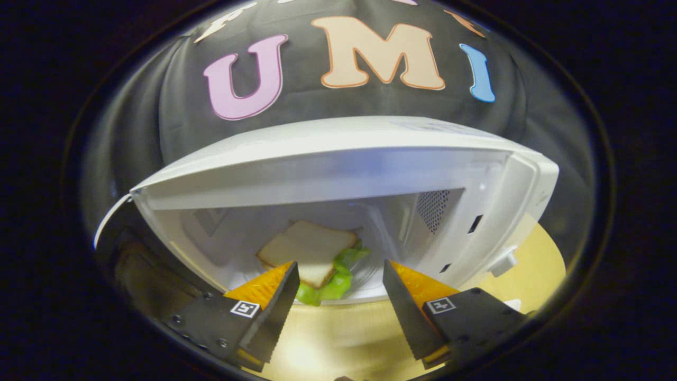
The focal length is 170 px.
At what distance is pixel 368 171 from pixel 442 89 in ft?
1.73

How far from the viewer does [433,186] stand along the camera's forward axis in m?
0.09

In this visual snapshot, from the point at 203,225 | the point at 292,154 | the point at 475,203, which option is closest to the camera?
the point at 292,154

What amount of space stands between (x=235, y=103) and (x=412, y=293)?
0.56m

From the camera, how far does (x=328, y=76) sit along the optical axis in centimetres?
32.5

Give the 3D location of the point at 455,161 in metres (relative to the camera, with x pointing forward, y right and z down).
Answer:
(0.077, 0.064, -0.021)

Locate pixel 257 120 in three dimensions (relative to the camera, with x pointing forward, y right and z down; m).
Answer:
(0.383, -0.222, -0.229)

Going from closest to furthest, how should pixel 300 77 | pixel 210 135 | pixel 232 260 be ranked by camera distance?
pixel 232 260
pixel 300 77
pixel 210 135

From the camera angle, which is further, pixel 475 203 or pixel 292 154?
pixel 475 203

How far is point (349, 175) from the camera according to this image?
7.9 centimetres

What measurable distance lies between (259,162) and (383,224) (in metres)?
0.27

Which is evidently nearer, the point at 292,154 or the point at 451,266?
the point at 292,154

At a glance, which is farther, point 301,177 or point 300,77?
point 300,77

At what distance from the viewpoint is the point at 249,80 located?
1.004 feet

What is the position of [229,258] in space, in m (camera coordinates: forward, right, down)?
(0.216, -0.179, 0.117)

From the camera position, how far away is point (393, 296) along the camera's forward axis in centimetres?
10.2

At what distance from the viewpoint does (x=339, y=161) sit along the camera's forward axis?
0.07 m

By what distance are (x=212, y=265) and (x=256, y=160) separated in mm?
217

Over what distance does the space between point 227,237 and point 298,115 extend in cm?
35.9

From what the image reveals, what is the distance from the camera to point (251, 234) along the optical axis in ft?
0.92

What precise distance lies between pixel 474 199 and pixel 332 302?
0.736 feet

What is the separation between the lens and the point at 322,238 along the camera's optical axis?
22.9 cm

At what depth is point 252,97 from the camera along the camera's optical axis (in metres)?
0.34
